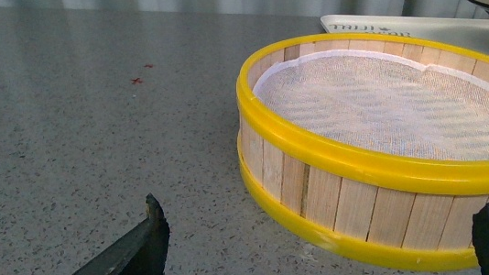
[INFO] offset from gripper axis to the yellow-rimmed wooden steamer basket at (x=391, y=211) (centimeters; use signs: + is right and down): [4.3, 4.6]
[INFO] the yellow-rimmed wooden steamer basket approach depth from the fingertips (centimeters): 6.1
